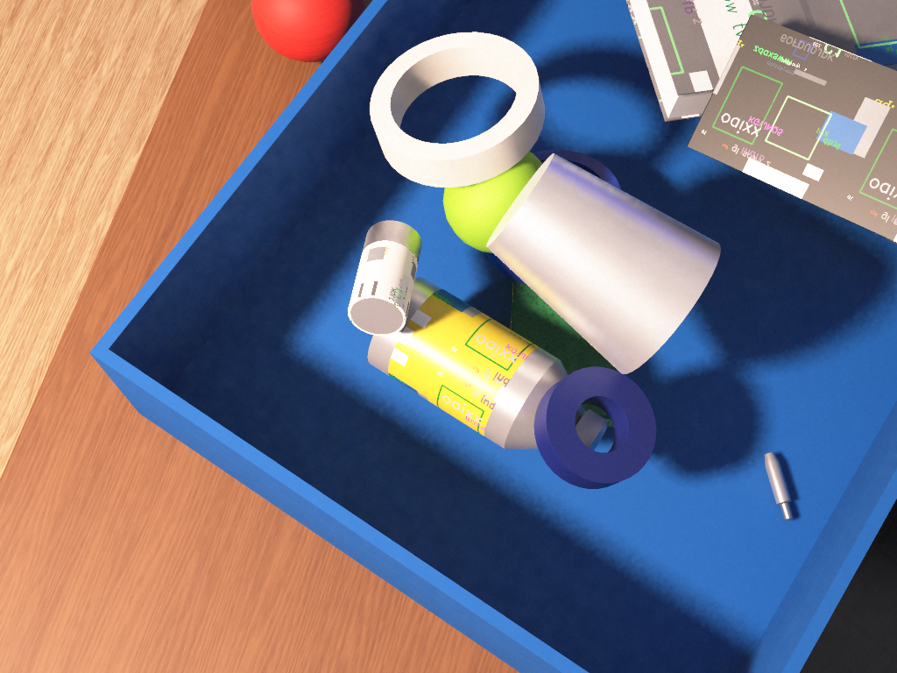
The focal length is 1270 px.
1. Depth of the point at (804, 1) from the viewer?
Close to 77.4 centimeters.
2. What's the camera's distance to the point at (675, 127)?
Looks like 86.6 centimeters.
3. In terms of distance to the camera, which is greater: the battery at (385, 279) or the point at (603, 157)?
The point at (603, 157), it's more distant.
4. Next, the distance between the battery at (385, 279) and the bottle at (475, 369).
approx 7.3 centimeters
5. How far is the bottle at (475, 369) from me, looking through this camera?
72.0 centimeters, roughly.
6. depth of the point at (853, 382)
80.6 centimeters.
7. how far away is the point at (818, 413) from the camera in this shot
It's about 79.9 centimeters away.
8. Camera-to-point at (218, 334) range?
It's about 81.4 centimeters away.
